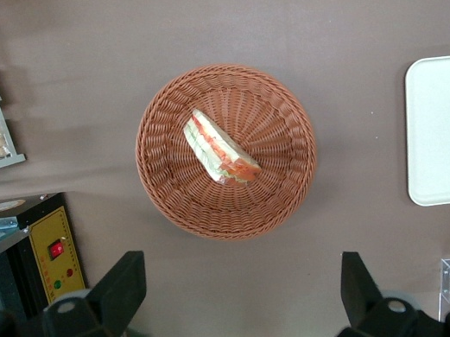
From the camera's point of view, which way should the gripper move to reach the sandwich located at (218,149), left or right?
=> Left.
With respect to the sandwich located at (218,149), does a rightward slide of the gripper in the camera image move it toward it or away from it?
=> Away from it.
